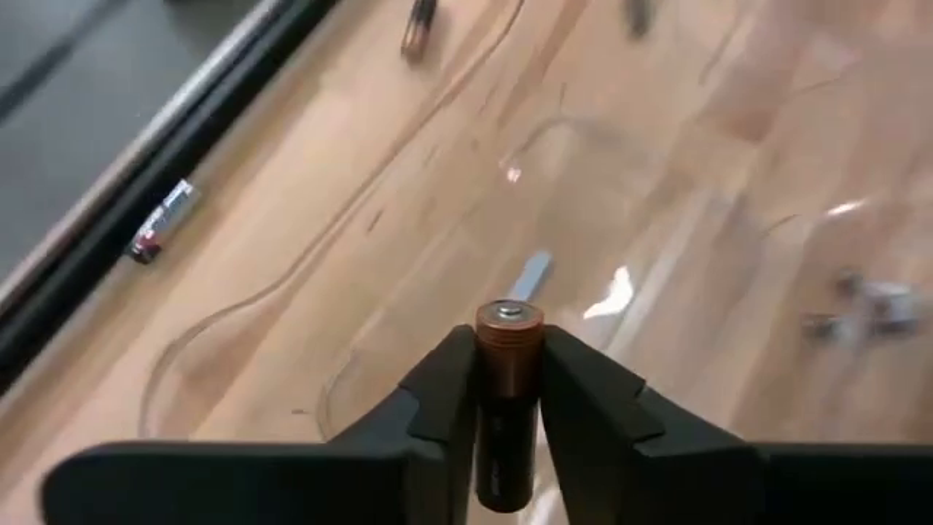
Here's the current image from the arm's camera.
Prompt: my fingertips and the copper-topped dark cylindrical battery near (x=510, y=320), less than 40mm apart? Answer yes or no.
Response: Yes.

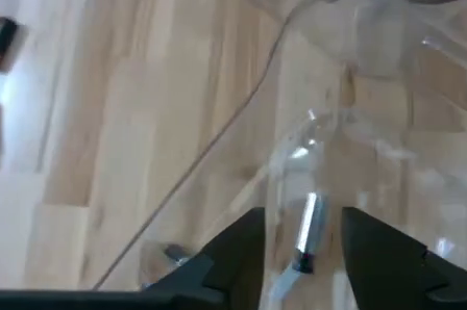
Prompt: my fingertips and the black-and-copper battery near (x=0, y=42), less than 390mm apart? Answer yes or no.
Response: Yes.

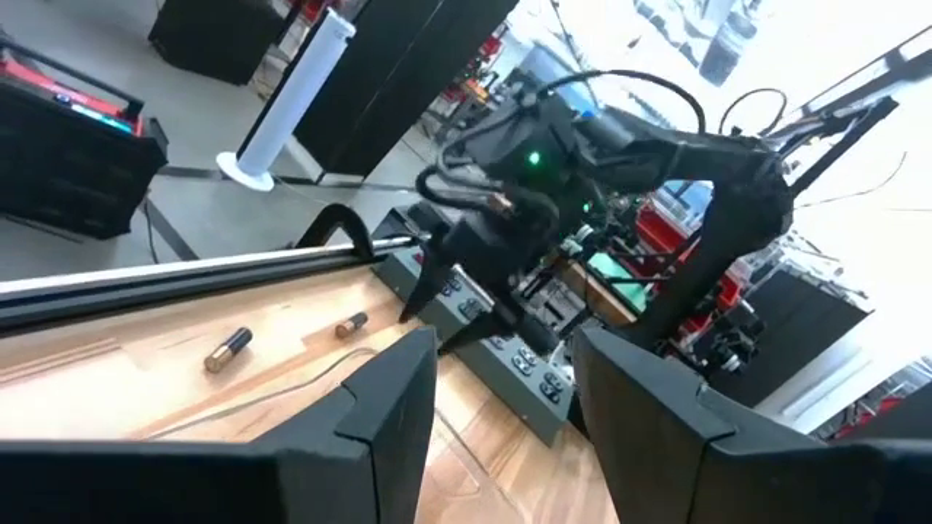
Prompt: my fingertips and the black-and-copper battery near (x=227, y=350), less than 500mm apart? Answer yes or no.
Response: Yes.

